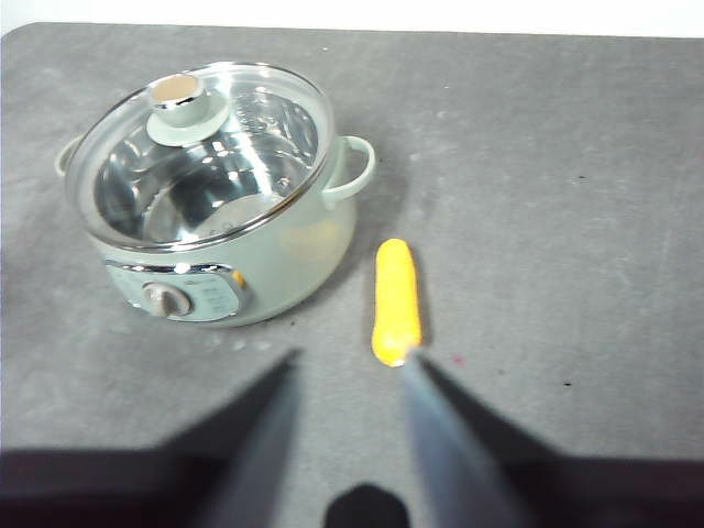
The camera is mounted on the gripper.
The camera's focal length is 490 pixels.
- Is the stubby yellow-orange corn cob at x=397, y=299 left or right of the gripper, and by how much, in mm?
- Relative to the jaws, the side-to-side position of the stubby yellow-orange corn cob at x=397, y=299 is 33 millimeters right.
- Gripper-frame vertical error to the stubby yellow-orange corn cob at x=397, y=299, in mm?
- For the arm to point straight at the stubby yellow-orange corn cob at x=397, y=299, its up/down shift in the gripper's frame is 116 millimeters down.
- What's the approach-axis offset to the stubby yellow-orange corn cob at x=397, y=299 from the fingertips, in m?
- Projected onto the approach axis, the distance from the fingertips to the stubby yellow-orange corn cob at x=397, y=299 comes to 0.279 meters.
